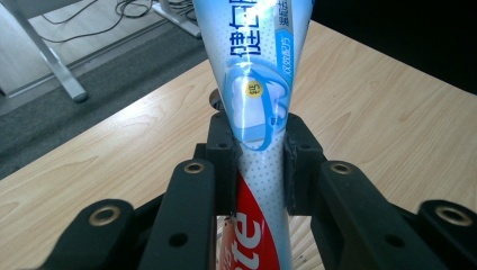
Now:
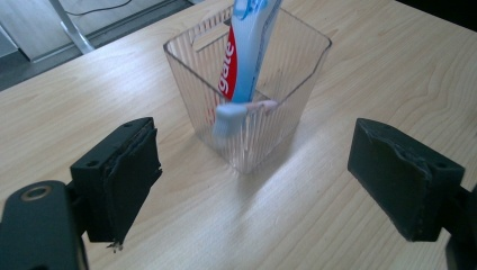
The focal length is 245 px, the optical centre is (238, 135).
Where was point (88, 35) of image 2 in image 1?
[70, 65]
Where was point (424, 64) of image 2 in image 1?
[463, 167]
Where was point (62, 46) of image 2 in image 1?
[41, 78]
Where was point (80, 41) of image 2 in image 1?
[61, 72]
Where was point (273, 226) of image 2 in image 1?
out of view
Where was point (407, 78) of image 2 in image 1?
[445, 190]
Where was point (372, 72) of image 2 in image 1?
[400, 182]
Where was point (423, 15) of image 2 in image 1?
[448, 88]
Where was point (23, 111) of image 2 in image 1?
out of view
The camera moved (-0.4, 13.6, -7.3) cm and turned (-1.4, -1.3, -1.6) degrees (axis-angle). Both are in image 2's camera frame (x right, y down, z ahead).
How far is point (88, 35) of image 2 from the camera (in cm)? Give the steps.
Same point in image 1: (70, 65)
Lens distortion: small
Without the rotation = (70, 65) rotated by (1.4, 1.3, 1.6) degrees = (79, 55)
Parallax in y = 55 - 35 = 20 px
Pixels from centre = 55 - 135 = -80 px
Depth = (focal length * move down - pixels from centre * move ahead) / parallax = (245 * 13.6 - (-80) * (-7.3)) / 20 = (3332 - 584) / 20 = 2748 / 20 = 137.4 cm
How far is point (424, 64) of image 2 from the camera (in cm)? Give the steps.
Same point in image 1: (463, 167)
Lens distortion: small
Without the rotation = (463, 167) rotated by (1.4, 1.3, 1.6) degrees = (472, 168)
Parallax in y = 168 - 64 = 104 px
Pixels from centre = 168 - 135 = 33 px
Depth = (focal length * move down - pixels from centre * move ahead) / parallax = (245 * 13.6 - 33 * (-7.3)) / 104 = (3332 - (-240.9)) / 104 = 3572.9 / 104 = 34.4 cm
